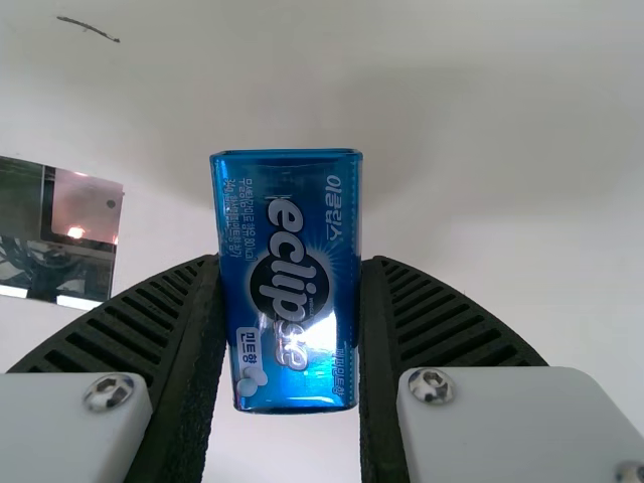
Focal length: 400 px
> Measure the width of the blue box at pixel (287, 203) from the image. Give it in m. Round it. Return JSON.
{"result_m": 0.04}
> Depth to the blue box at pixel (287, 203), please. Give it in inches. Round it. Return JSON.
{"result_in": 4}
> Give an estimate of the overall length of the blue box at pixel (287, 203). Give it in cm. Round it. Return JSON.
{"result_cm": 7}
